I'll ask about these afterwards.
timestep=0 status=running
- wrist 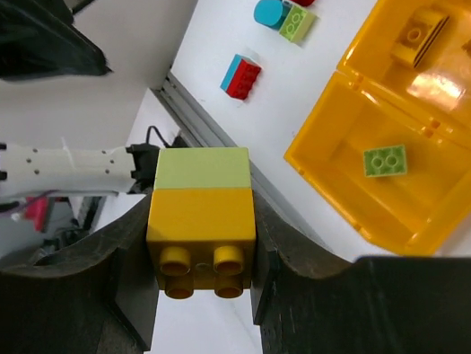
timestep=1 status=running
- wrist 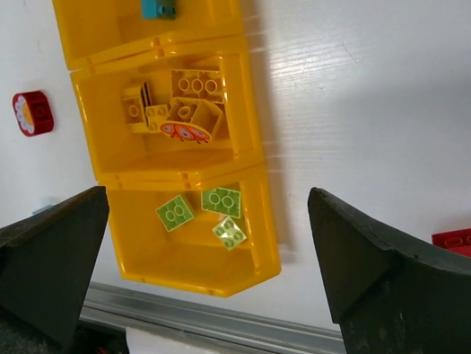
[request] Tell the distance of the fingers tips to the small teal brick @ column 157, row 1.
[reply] About 10.3 in
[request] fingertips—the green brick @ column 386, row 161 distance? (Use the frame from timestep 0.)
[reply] About 12.0 in
